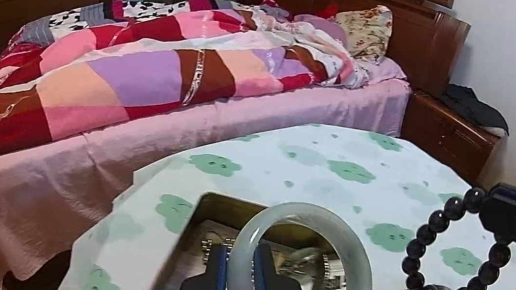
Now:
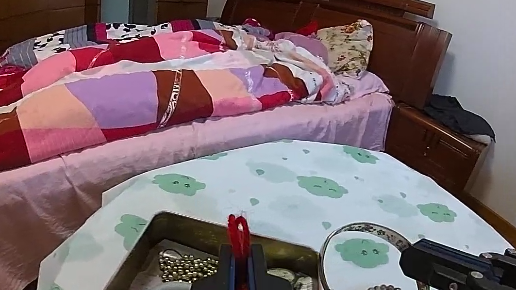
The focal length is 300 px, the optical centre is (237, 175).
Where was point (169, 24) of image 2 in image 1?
[186, 3]
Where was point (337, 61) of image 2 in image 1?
[355, 45]
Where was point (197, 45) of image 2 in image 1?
[218, 25]
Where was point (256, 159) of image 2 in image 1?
[288, 142]
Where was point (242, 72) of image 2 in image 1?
[263, 53]
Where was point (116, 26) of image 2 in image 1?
[133, 4]
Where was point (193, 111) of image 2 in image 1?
[216, 90]
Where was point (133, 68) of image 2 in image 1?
[155, 47]
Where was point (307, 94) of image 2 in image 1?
[327, 77]
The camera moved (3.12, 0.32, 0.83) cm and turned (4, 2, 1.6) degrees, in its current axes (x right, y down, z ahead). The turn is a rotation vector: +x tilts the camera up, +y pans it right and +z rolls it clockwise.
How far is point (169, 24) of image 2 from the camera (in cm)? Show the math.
Match in image 1: (186, 3)
Lens distortion: too large to triangulate
Estimated depth ≈ 192.3 cm
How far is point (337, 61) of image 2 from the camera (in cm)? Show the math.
Match in image 1: (355, 45)
Lens distortion: too large to triangulate
Estimated depth ≈ 147.1 cm
